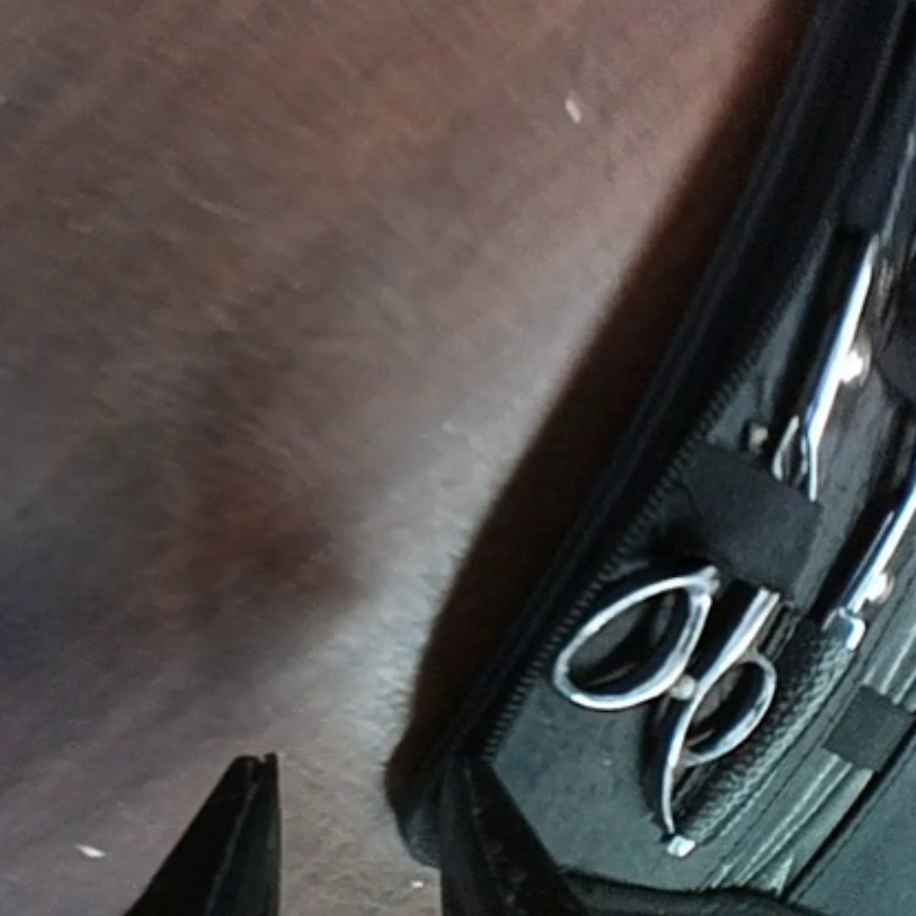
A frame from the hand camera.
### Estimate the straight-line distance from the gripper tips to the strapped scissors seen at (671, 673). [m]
0.058

